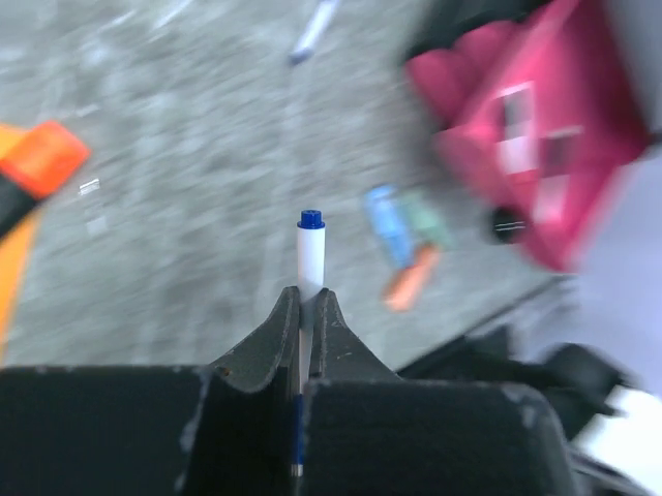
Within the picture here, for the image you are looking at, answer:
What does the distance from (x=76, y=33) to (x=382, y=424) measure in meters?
0.295

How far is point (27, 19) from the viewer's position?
0.733ft

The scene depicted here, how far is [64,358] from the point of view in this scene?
0.234 m

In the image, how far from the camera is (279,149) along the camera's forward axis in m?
0.323

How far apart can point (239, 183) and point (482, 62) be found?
9.24 inches

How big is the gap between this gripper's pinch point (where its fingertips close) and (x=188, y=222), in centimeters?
16.3

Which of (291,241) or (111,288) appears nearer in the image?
(111,288)

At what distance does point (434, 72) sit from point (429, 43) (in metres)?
0.027

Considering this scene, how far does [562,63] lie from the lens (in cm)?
32.4

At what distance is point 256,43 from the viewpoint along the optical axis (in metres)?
0.310

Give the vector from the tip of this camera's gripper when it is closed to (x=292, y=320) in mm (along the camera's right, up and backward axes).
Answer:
(-4, -1, 41)

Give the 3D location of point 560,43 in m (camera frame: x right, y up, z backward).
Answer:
(0.179, 0.161, -0.312)

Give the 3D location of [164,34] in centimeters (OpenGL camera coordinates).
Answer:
(-11.0, 14.5, -26.9)

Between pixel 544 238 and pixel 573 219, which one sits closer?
pixel 544 238

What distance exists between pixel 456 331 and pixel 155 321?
1.104ft

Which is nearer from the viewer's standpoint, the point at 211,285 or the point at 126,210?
the point at 126,210

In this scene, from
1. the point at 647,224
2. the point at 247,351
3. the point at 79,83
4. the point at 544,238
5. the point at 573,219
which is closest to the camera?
the point at 247,351

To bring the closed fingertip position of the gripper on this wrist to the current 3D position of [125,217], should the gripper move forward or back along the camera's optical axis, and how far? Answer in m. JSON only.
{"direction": "forward", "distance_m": 0.105}

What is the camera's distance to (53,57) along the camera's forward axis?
23.1cm

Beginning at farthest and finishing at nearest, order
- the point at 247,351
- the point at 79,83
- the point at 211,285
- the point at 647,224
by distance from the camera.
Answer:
the point at 647,224 → the point at 211,285 → the point at 79,83 → the point at 247,351

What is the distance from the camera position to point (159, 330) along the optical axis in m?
0.267

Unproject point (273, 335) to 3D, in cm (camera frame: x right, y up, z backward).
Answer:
(-1.3, -2.0, -9.7)

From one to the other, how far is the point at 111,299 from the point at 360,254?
209mm

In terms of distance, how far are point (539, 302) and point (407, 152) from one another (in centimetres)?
34.2

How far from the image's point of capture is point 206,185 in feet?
0.941

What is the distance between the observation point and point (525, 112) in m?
0.318

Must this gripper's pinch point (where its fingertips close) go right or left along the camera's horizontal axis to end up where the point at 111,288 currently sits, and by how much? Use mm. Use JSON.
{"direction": "left", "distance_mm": 130}
